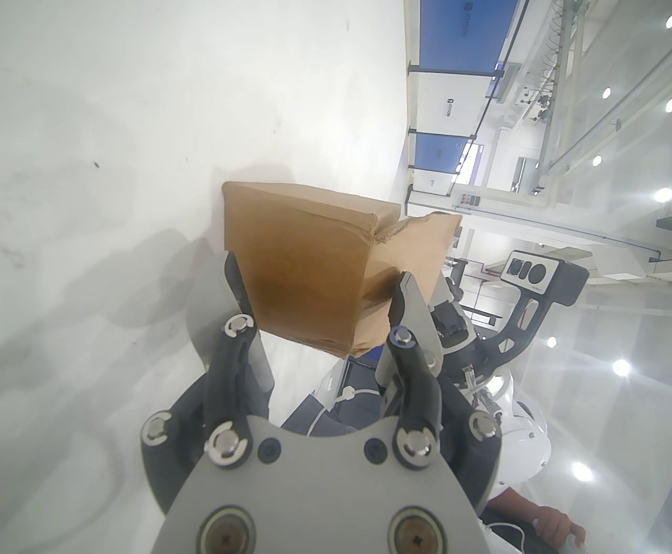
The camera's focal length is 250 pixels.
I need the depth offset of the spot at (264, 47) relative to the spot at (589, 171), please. -411 centimetres
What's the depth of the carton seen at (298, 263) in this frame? 11 centimetres
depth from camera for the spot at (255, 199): 11 centimetres
